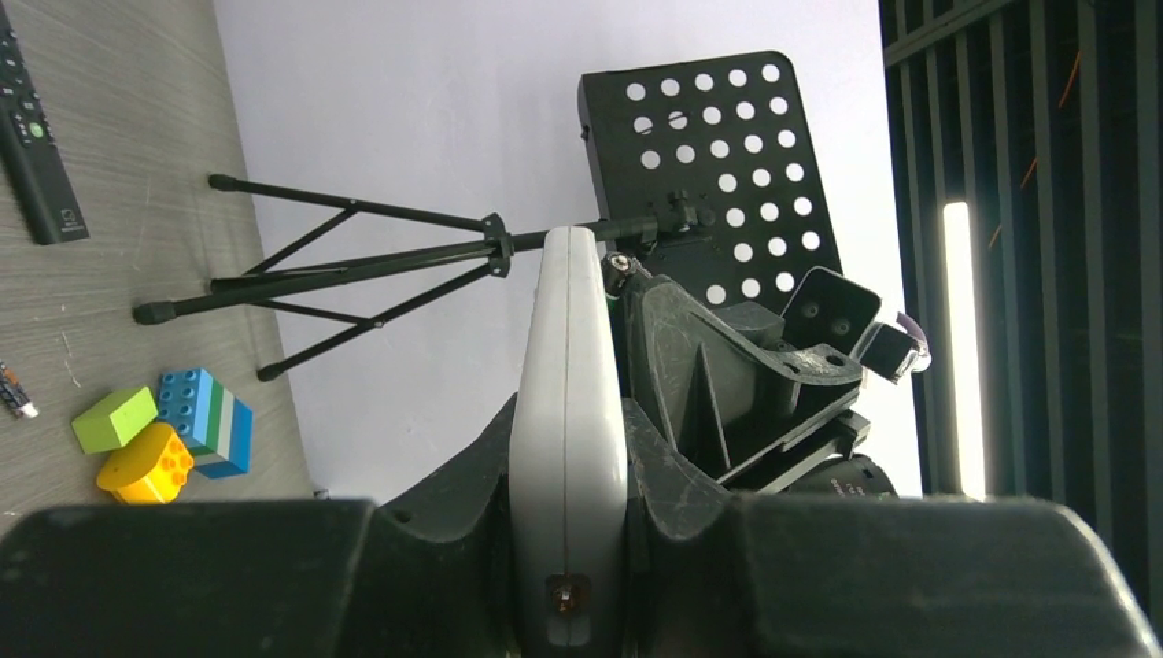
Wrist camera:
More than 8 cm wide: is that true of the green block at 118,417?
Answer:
no
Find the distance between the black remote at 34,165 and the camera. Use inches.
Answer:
I'd estimate 14.8 in.
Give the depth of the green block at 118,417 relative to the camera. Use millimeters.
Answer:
About 399 mm.
